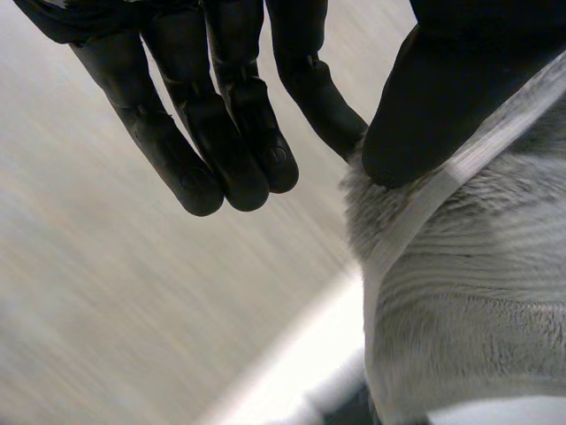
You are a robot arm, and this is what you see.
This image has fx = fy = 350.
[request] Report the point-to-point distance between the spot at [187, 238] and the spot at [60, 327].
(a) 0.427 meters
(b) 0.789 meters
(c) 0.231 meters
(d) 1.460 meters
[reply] (c) 0.231 meters
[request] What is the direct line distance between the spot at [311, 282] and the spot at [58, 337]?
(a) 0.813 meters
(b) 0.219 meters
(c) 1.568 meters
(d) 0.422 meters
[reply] (d) 0.422 meters
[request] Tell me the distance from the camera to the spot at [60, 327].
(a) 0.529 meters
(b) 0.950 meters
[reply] (a) 0.529 meters
